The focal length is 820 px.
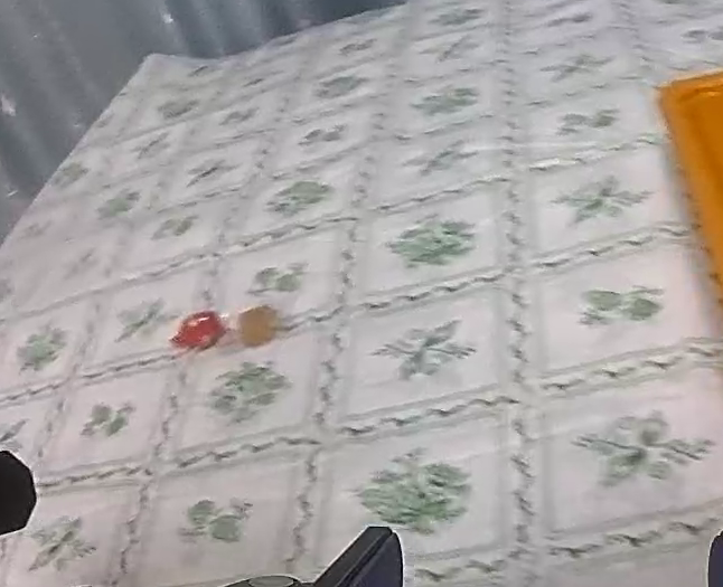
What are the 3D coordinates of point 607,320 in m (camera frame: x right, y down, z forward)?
(0.114, 0.012, 0.381)

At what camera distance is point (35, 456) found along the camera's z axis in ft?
1.617

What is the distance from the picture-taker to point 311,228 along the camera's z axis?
0.544 metres

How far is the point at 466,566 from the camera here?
1.024 ft

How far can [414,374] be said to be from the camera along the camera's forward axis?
0.409 meters

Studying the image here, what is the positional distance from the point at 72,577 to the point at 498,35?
519mm

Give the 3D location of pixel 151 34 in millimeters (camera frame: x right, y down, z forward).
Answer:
(-258, -303, 943)

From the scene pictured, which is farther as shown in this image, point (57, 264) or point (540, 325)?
point (57, 264)

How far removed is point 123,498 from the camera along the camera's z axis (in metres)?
0.428

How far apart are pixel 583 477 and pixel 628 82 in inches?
12.54

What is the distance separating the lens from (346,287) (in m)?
0.483

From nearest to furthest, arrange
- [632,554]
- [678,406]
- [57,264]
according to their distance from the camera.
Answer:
[632,554] → [678,406] → [57,264]

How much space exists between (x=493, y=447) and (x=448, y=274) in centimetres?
12.9

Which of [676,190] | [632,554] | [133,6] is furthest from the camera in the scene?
[133,6]

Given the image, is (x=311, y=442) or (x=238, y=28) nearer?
(x=311, y=442)

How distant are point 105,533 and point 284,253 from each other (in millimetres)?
211

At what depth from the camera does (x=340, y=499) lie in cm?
36.6

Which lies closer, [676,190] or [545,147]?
[676,190]

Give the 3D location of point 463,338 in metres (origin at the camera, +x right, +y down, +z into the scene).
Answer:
(0.051, 0.022, 0.414)

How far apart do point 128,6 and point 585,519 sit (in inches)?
32.90

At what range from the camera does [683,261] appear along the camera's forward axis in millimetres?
390

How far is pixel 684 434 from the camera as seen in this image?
0.315 m

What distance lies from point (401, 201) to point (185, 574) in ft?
0.872
